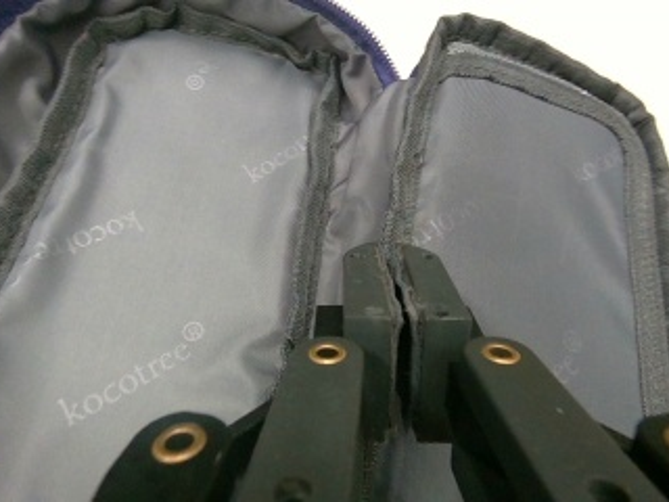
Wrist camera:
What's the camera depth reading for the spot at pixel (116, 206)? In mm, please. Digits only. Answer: 184
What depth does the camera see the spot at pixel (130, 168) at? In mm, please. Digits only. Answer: 190
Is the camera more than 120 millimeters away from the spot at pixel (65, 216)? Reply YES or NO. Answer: YES
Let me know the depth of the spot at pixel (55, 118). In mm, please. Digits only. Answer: 189
